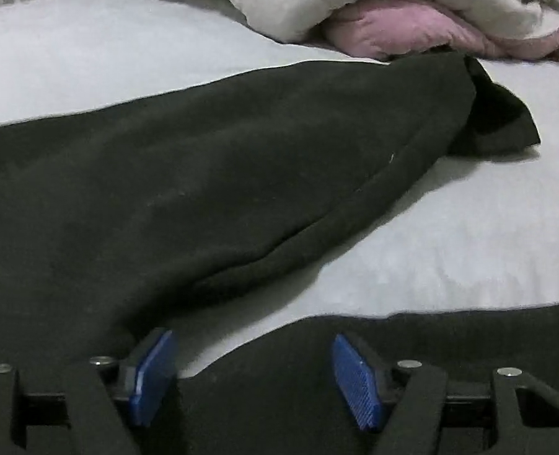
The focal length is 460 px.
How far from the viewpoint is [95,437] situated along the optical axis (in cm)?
6.8

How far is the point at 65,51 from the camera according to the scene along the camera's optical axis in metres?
0.584

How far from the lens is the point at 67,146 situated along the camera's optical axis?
290mm

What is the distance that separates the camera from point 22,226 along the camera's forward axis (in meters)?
0.223

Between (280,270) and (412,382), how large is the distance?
0.139 m

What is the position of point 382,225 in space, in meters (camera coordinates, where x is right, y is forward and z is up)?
(0.062, 0.276, 0.001)

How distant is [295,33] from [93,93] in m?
0.306

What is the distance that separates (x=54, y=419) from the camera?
88 millimetres

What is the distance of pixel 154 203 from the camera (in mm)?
239

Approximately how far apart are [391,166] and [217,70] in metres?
0.281

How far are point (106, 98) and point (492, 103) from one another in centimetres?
36.2

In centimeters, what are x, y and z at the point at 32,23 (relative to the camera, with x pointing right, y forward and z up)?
(-49.6, 77.5, 41.9)

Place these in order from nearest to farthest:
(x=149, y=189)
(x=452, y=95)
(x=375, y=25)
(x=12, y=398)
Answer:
(x=12, y=398)
(x=149, y=189)
(x=452, y=95)
(x=375, y=25)

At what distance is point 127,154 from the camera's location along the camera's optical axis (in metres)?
0.279

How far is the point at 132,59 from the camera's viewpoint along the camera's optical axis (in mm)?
533

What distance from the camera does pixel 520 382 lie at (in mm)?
88

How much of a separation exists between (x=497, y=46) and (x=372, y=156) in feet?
1.633

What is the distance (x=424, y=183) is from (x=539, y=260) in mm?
101

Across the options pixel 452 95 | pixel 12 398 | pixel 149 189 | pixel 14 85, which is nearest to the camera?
pixel 12 398

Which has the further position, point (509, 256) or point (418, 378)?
point (509, 256)

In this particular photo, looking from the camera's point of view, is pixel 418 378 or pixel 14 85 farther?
pixel 14 85

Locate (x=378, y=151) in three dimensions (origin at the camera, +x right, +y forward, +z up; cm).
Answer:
(6.8, 30.9, 5.2)

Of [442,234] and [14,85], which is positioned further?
[14,85]
